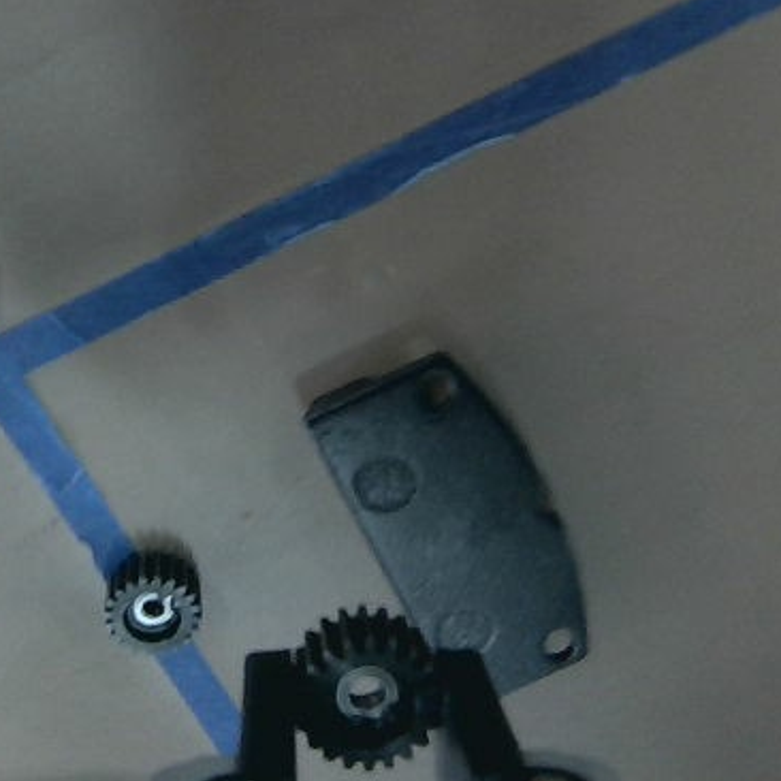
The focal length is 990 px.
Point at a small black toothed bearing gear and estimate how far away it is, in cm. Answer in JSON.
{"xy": [154, 604], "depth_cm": 22.5}
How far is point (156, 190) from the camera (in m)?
0.198
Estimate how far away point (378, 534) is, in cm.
21.9
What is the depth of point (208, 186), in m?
0.199
